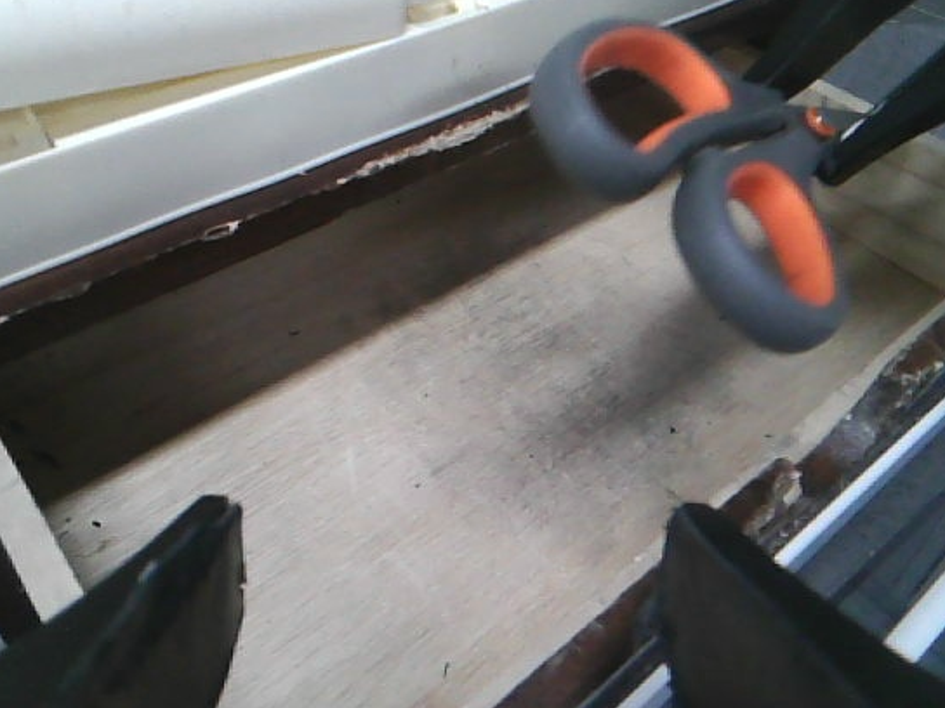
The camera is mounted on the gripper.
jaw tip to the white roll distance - 128 mm.
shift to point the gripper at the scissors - Right: 71 mm; up: 38 mm.
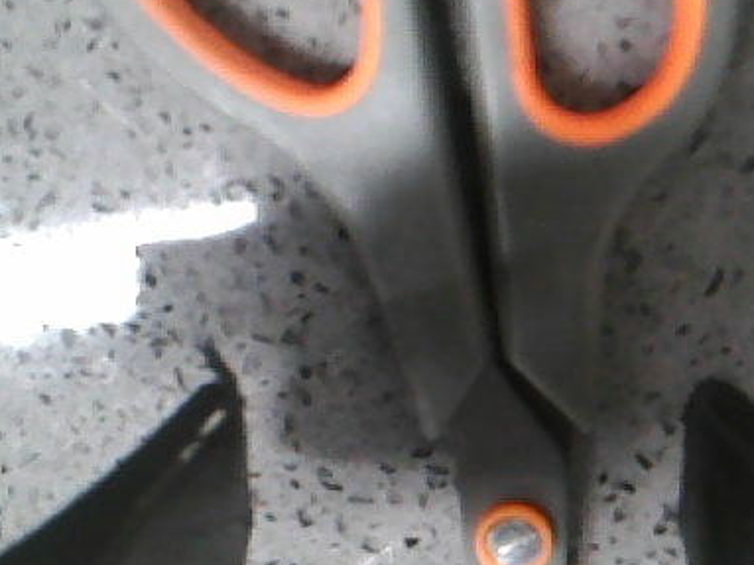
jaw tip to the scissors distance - 31 mm.
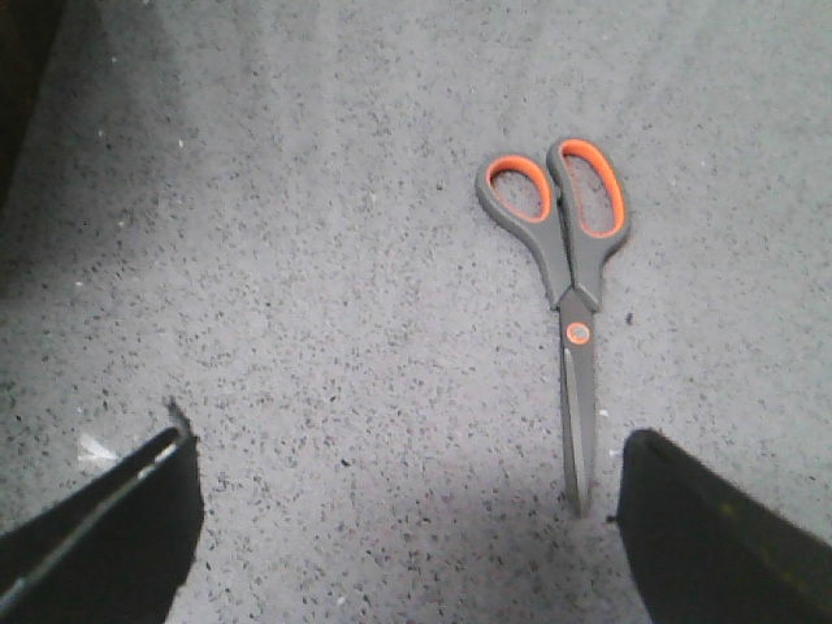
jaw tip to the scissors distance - 218 mm.
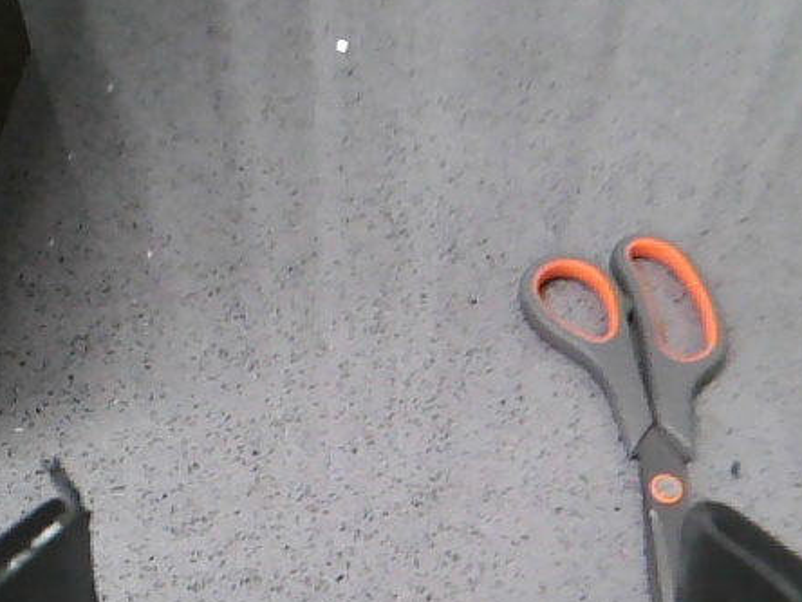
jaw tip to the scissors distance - 232 mm.
